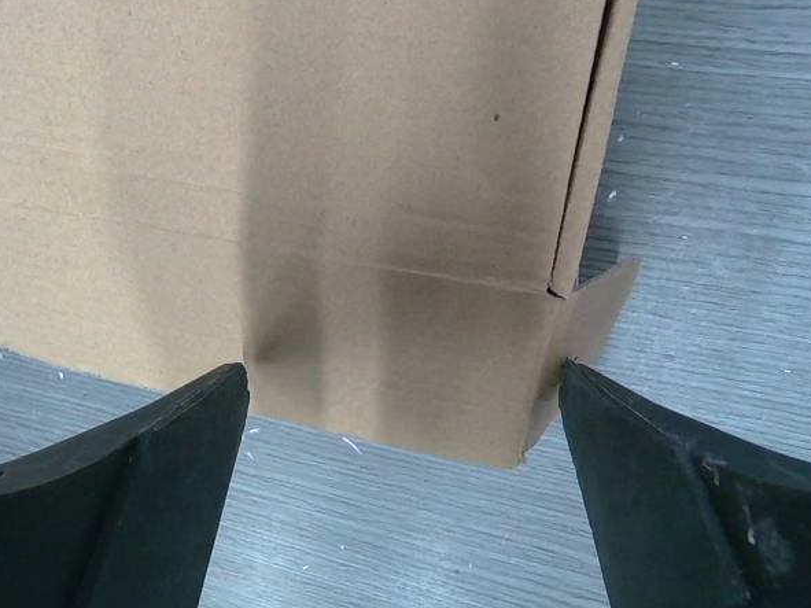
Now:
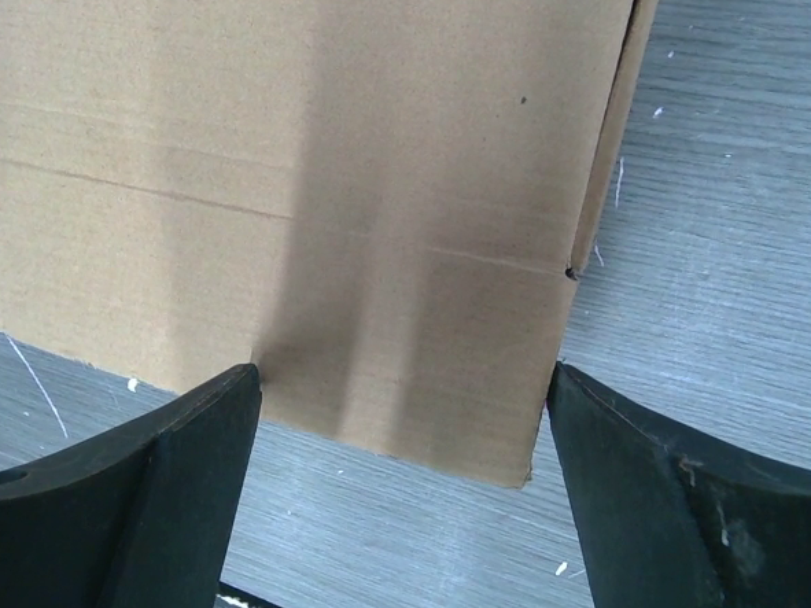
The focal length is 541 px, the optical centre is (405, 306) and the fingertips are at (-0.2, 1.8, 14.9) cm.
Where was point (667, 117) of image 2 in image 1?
[621, 200]
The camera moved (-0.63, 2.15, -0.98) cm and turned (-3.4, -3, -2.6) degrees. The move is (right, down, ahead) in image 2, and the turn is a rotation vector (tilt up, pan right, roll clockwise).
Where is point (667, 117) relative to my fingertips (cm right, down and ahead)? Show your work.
Match in image 1: (621, 200)
Lens distortion: small
Corrected for the turn = (621, 200) rotated by (3.4, 3, 2.6) degrees = (663, 174)
Disparity in y = 174 - 117 = 57 px
Pixels from centre = 174 - 306 = -132 px
Depth = (focal length * move down - pixels from centre * move ahead) / disparity = (541 * 2.15 - (-132) * (-0.98)) / 57 = (1163.15 - 129.36) / 57 = 1033.79 / 57 = 18.1 cm
Right of the camera ~ 8.9 cm
Down from the camera ~ -6.4 cm
Offset = (right, down, depth) - fingertips = (8.9, -6.4, 18.1) - (-0.2, 1.8, 14.9) = (9.1, -8.2, 3.2) cm
Between the fingers? no
